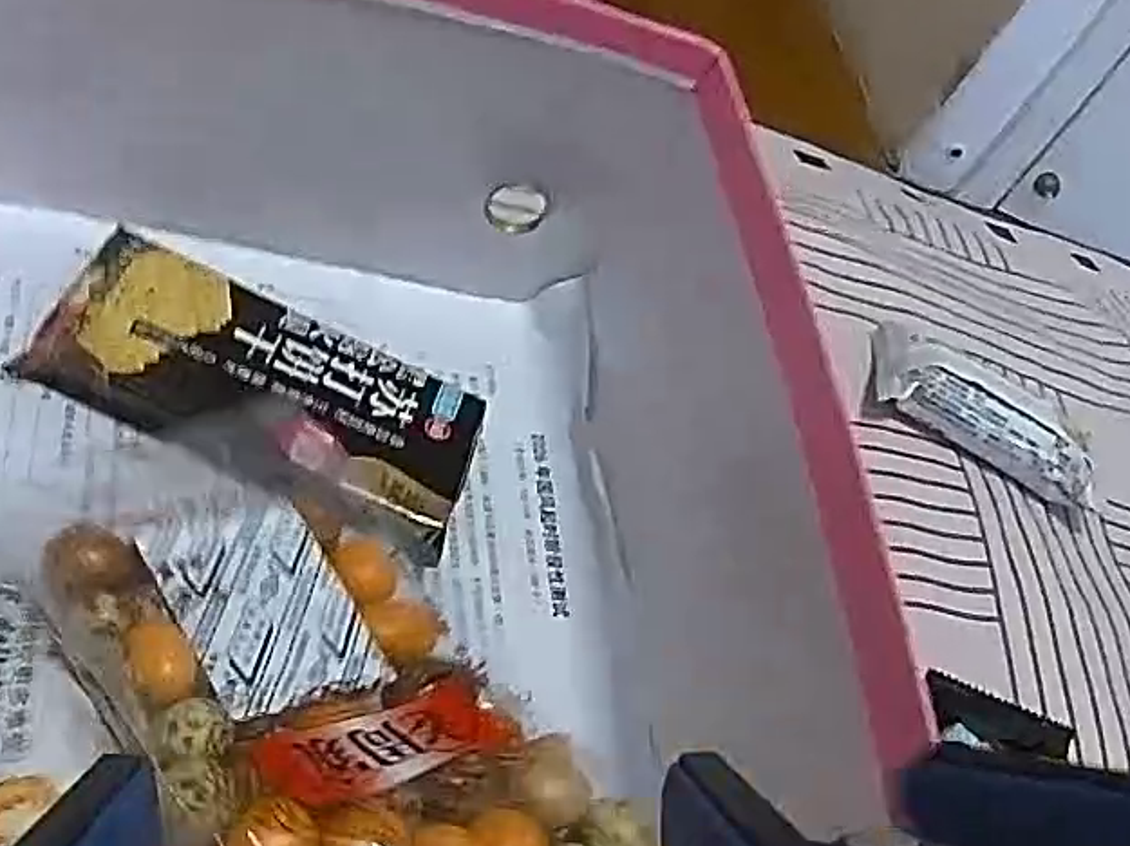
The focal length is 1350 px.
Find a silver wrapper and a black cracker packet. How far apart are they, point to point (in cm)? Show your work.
Silver wrapper: at (1017, 432), depth: about 43.6 cm
Black cracker packet: at (154, 333), depth: about 34.6 cm
Difference in the image plane: about 28.0 cm
Depth difference = 43.6 - 34.6 = 9.0 cm
Total distance = sqrt(difference in the image plane^2 + depth difference^2) = sqrt(28.0^2 + 9.0^2) = 29.4 cm
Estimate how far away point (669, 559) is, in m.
0.326
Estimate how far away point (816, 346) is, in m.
0.280
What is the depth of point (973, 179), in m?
1.443
